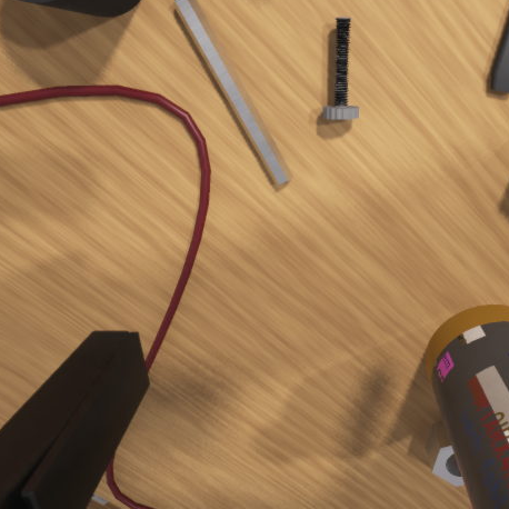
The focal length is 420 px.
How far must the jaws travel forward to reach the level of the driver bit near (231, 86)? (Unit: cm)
10.4
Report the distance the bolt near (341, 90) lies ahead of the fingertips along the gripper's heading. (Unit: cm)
10.2
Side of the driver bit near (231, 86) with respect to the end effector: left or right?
left
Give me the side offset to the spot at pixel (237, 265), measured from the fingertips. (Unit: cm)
5.0 left
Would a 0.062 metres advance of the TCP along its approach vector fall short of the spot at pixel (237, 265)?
yep
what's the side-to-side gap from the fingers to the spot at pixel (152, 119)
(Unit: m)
0.081 left
